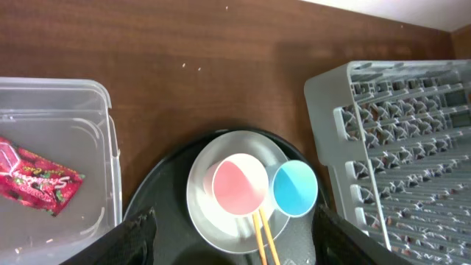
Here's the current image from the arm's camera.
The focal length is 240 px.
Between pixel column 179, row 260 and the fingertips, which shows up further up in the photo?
The fingertips.
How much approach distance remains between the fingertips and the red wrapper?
5.9 inches.
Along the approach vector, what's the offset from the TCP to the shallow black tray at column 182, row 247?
6.5 inches.
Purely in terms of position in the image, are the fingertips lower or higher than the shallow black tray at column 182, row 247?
Higher.
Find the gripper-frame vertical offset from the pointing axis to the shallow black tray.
Down: 8.9 inches.
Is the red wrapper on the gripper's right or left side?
Left.
